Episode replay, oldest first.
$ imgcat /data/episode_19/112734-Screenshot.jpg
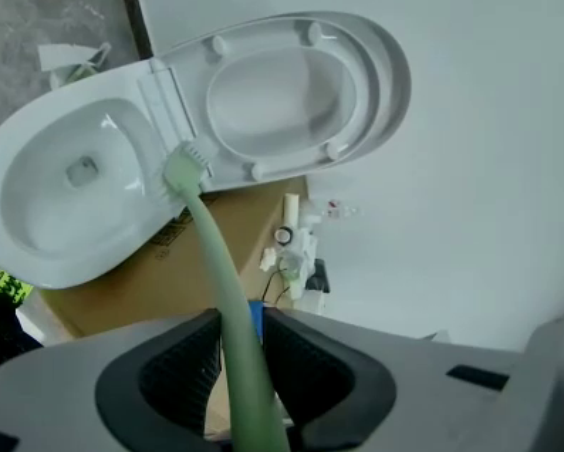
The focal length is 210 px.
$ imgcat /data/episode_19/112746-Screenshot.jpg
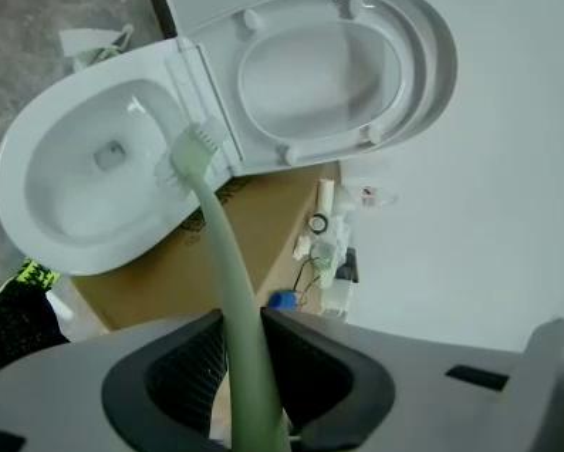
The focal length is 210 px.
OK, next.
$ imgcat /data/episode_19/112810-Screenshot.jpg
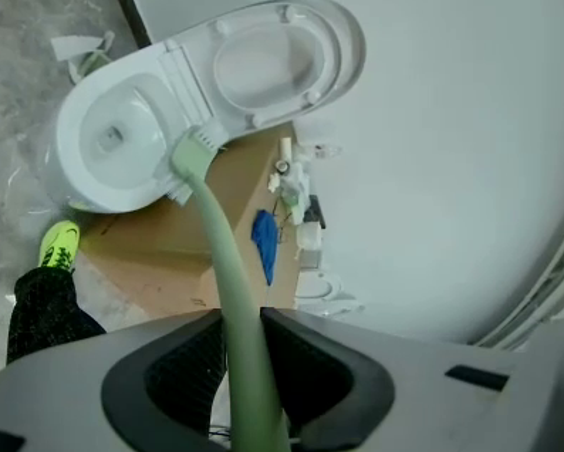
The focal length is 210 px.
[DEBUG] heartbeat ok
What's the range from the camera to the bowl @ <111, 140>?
61.5 cm
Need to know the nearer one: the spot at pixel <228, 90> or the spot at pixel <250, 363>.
The spot at pixel <250, 363>
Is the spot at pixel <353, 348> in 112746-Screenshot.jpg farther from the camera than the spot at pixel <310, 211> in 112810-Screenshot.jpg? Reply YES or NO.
NO
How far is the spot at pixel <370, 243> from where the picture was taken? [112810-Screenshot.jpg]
132.7 cm
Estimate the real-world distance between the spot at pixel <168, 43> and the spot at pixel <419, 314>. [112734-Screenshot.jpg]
184.4 cm
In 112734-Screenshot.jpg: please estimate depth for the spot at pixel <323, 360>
7.3 cm
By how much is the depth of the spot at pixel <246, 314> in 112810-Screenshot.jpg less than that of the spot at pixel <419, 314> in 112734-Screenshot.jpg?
97.0 cm
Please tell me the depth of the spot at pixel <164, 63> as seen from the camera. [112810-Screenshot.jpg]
48.2 cm
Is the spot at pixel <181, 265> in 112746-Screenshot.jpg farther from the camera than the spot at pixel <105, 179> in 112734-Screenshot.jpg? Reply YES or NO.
NO
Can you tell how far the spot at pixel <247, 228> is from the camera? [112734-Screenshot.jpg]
52.0 cm
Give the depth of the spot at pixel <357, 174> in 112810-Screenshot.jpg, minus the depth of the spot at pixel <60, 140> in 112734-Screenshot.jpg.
70.3 cm
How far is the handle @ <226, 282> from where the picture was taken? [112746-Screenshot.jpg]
11.6 cm
